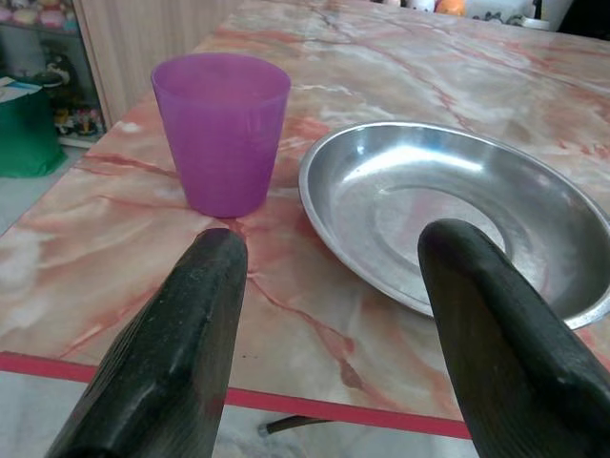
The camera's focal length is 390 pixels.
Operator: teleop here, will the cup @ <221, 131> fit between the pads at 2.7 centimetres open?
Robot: no
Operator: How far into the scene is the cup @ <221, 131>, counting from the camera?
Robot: 0.197 metres
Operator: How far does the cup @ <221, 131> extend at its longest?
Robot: 0.100 metres
